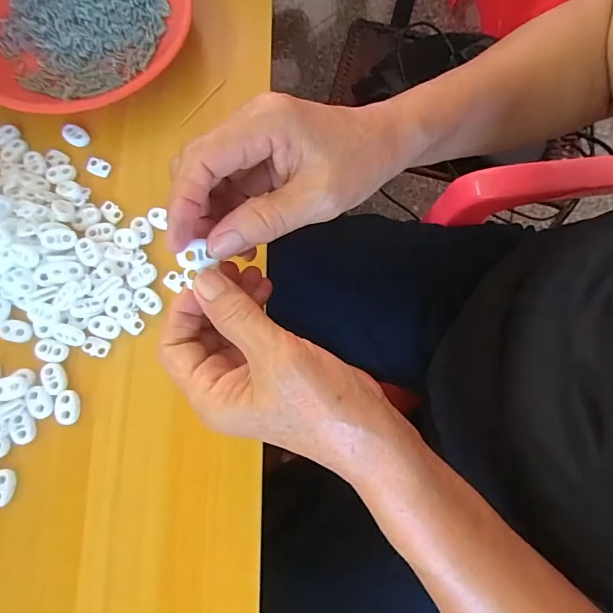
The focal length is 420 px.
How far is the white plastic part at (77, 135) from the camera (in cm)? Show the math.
Endpoints: (62, 127), (89, 144)
True size ~ 2.6 cm
Apparent size = sqrt((89 - 62)**2 + (144 - 127)**2) = 32 px
Distance from the camera = focal length * true size / apparent size = 420 * 2.6 / 32 = 34.1 cm
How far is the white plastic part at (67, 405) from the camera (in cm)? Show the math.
Endpoints: (67, 389), (67, 425)
True size ~ 2.4 cm
Apparent size = 425 - 389 = 36 px
Distance from the camera = focal length * true size / apparent size = 420 * 2.4 / 36 = 28.0 cm
